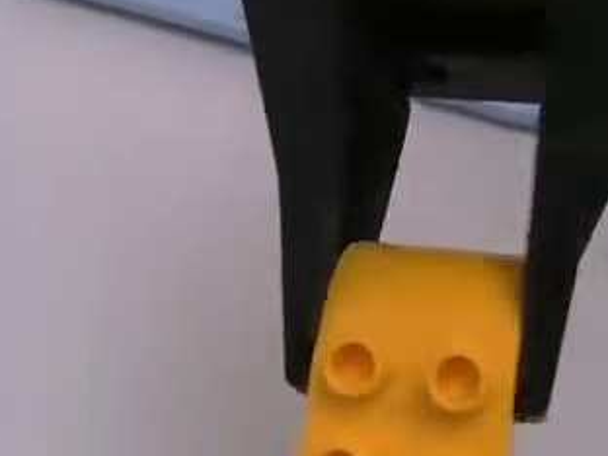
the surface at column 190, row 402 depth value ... 31.1 cm
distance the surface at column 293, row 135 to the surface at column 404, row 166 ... 31.9 cm
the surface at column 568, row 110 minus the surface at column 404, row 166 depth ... -32.7 cm
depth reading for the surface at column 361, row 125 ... 13.8 cm
